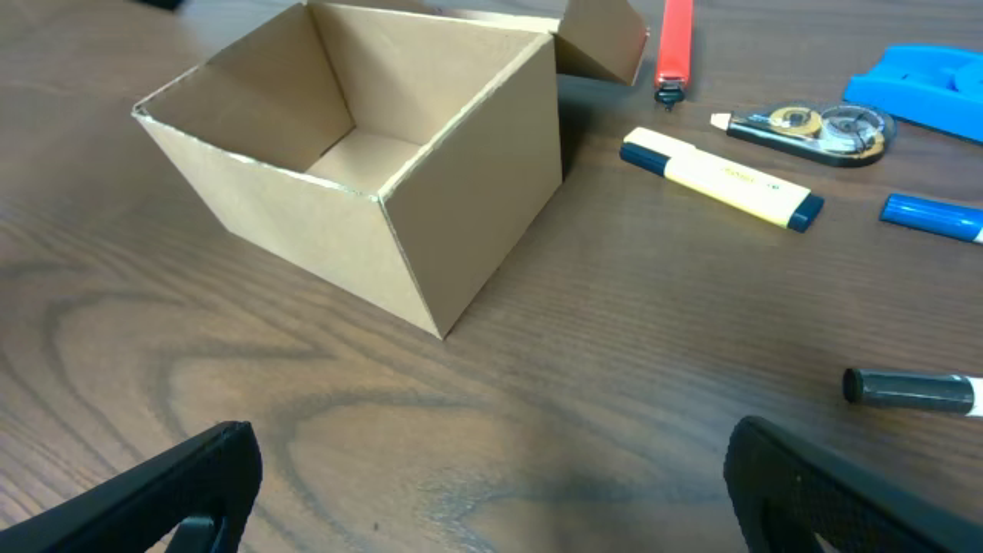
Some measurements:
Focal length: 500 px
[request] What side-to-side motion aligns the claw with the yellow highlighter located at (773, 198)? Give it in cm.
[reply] 15.2 centimeters to the right
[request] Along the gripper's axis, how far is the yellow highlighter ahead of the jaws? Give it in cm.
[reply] approx. 18.8 centimeters
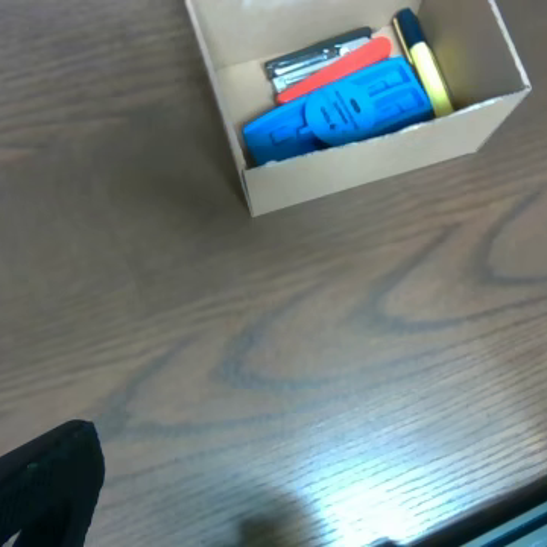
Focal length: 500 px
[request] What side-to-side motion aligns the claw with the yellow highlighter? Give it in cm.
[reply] 7.4 centimeters to the right
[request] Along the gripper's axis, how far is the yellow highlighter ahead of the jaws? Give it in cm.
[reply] approx. 35.9 centimeters
